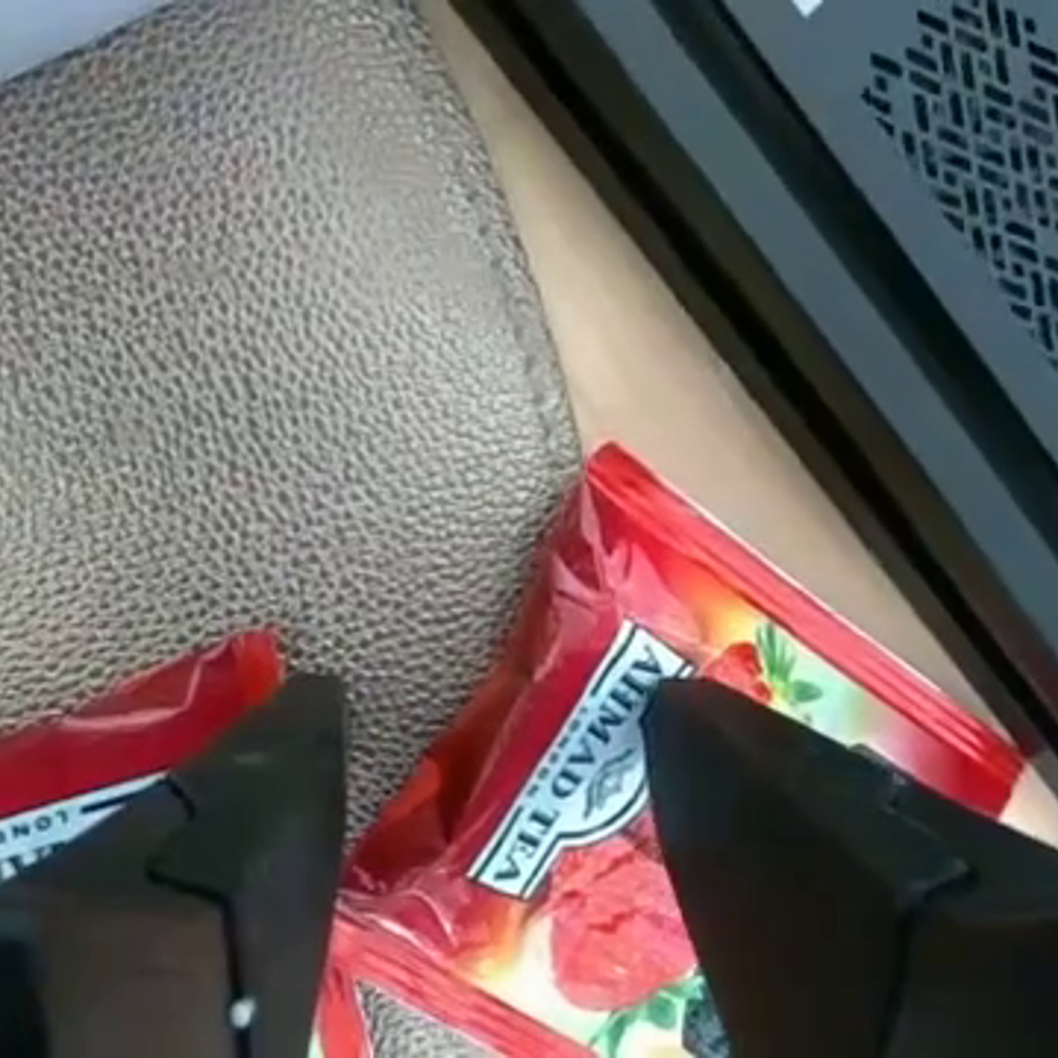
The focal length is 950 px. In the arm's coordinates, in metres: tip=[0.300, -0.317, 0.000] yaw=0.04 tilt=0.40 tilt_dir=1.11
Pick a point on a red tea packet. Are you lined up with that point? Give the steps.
Red tea packet: pixel (512, 927)
Spot straight below the gripper: (498, 695)
Offset right in the picture ≈ 0.000 m
Offset up in the picture ≈ -0.025 m
Picture right, in the arm's axes = (cos(yaw), sin(yaw)) = (cos(0.04), sin(0.04)) = (0.999, 0.040)
Picture up, in the arm's axes = (-sin(yaw), cos(yaw)) = (-0.040, 0.999)
Move = offset right × picture right + offset up × picture up = 0.000 × (0.999, 0.040) + (-0.025) × (-0.040, 0.999) = (0.001, -0.025) m
Target = tip + move = (0.300, -0.317) + (0.001, -0.025) = (0.301, -0.342) m
Length of the move = √(0.001² + (-0.025)²) = 0.025 m
Lined up (within 0.02 m)? 0.025 ≥ 0.02, so no
